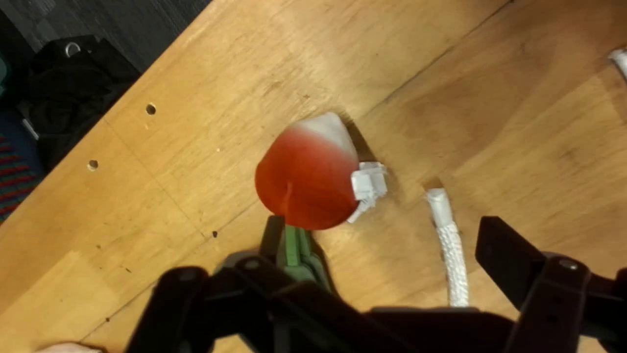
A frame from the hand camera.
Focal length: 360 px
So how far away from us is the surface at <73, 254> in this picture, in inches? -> The camera is 14.1 in from the surface at <73, 254>.
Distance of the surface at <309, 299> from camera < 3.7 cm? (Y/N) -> N
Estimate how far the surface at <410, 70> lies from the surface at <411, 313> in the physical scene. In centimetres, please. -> The distance is about 20.9 cm.
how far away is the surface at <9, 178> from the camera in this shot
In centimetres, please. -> Approximately 110.0 cm.
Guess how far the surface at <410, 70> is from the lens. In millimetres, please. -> The surface at <410, 70> sits about 264 mm away.
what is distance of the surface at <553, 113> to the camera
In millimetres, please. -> Its depth is about 253 mm.
